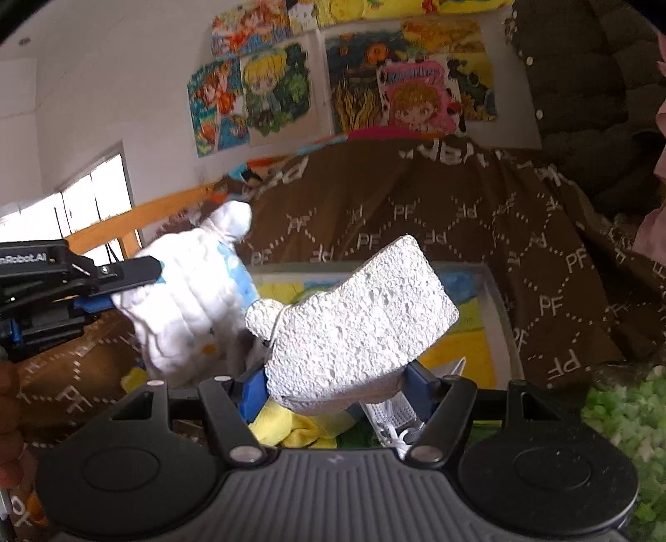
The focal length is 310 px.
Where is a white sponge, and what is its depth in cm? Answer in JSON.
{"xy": [343, 347], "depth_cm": 12.2}
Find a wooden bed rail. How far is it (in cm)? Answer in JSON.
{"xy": [121, 226], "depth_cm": 55.6}
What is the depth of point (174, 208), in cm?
72.9
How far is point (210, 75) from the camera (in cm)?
89.6
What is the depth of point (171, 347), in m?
0.173
